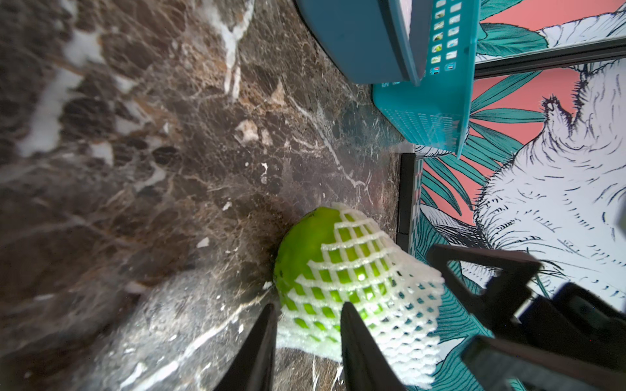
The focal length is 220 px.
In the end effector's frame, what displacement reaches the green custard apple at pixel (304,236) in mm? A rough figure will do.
2 mm to the left, 9 mm up, 39 mm forward
